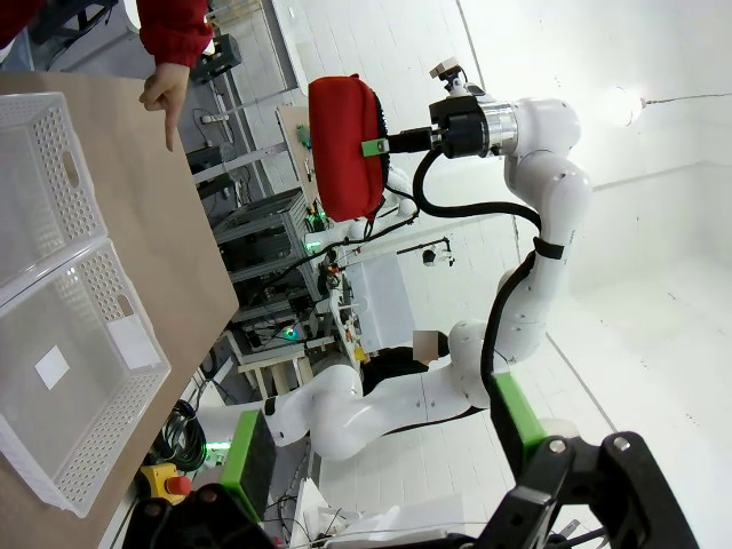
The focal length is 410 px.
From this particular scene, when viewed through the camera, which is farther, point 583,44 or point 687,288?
point 687,288

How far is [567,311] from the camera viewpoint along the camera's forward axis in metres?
4.127

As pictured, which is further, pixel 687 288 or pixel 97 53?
pixel 687 288

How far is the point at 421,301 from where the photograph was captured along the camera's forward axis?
4408mm

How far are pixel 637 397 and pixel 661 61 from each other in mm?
3365

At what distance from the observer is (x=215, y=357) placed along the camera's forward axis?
2.550 m

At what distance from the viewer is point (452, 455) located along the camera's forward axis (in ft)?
9.977

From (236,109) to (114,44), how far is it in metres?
2.280

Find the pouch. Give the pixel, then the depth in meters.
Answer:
[337, 149], 0.552 meters

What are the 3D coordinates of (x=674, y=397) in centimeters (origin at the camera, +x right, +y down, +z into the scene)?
(243.5, 92.2, 255.5)

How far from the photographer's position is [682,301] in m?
3.439

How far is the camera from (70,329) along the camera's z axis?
449 mm

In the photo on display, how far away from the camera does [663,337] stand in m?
3.152

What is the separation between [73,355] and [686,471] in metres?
3.165

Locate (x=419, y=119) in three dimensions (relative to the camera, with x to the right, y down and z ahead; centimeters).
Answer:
(48.9, -148.5, 362.1)

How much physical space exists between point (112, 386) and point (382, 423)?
1.684ft

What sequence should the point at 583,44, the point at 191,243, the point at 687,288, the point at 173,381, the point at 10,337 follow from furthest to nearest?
the point at 687,288
the point at 583,44
the point at 191,243
the point at 173,381
the point at 10,337

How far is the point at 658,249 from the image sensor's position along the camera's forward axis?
4.001 m
